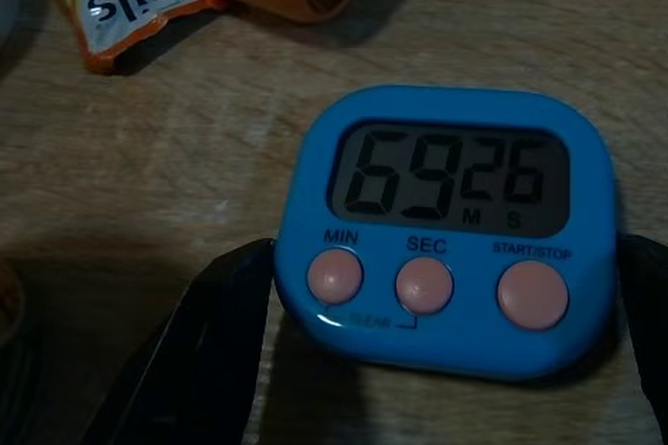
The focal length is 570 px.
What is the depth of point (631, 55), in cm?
15.2
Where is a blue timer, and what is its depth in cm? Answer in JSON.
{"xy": [445, 227], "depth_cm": 11.0}
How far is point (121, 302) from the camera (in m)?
0.135
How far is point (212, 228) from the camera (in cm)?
14.1
